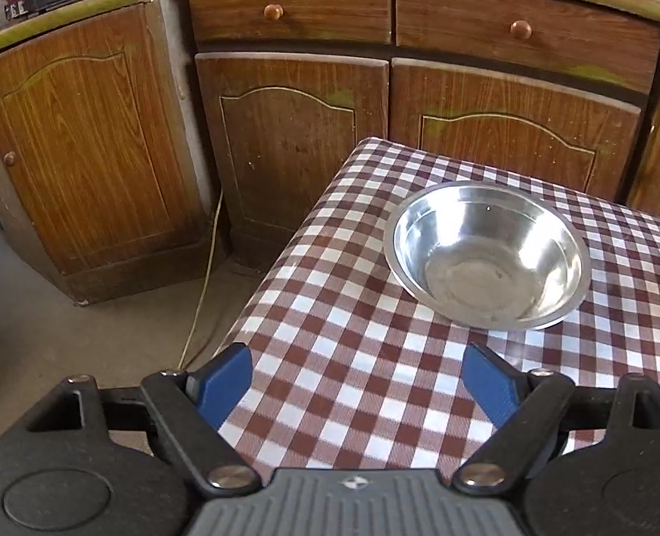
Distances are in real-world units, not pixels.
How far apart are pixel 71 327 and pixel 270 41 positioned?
825mm

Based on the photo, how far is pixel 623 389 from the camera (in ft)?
0.25

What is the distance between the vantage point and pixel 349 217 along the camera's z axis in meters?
0.42

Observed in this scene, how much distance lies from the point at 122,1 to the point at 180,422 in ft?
2.56

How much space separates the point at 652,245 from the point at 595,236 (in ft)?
0.26

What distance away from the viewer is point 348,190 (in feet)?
1.50

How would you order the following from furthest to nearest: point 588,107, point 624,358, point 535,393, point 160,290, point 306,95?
1. point 160,290
2. point 306,95
3. point 588,107
4. point 624,358
5. point 535,393

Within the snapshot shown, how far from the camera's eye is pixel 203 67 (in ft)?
2.31

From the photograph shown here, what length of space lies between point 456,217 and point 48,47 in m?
0.75

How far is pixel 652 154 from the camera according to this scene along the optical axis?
45.7 centimetres

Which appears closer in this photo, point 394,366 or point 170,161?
point 394,366

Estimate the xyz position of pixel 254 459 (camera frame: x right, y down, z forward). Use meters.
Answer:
(-0.050, 0.124, 0.254)

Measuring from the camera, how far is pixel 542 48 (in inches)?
17.91

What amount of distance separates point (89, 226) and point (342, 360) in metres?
0.78

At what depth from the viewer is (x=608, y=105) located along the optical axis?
0.46m

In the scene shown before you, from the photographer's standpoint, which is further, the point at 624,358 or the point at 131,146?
the point at 131,146

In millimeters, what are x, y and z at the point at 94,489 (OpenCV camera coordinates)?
(-38, 35, 53)

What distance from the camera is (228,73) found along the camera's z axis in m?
0.69

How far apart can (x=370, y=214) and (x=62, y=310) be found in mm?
953

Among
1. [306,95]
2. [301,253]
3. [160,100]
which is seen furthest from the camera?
[160,100]

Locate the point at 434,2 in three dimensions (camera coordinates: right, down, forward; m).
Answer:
(0.135, -0.357, 0.479)

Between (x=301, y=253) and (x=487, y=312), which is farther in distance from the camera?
(x=301, y=253)

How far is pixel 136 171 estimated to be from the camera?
0.80 m
